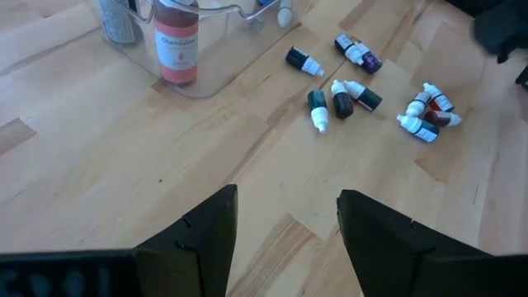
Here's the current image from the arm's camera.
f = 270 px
> If the pink-labelled bottle at (175,21) is going to bump into the white cap at (355,87) by moving sideways, it has to move which way in the picture, left or right?
Right
> Suppose a light puff of air blows the white cap at (355,87) slightly toward the camera's right. Do the white cap at (355,87) and the pink-labelled bottle at (175,21) end up further apart or closer together?
Further apart
> Viewed upside down, would the pink-labelled bottle at (175,21) look lower in the photo than the white cap at (355,87)?
Yes
